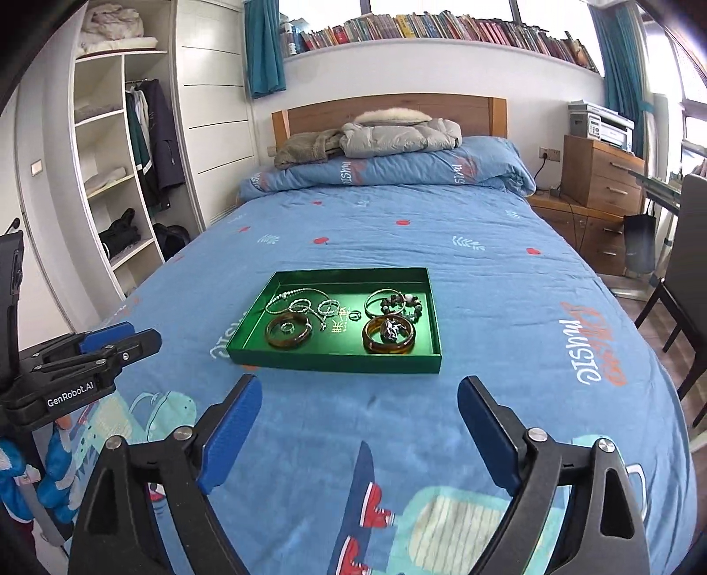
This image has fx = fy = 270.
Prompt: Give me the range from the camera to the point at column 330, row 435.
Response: That's 27.9 cm.

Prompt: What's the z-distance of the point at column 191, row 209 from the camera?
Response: I'd estimate 136.3 cm.

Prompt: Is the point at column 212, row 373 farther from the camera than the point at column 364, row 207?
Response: No.

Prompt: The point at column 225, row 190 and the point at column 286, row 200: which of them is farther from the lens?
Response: The point at column 225, row 190 is further away.

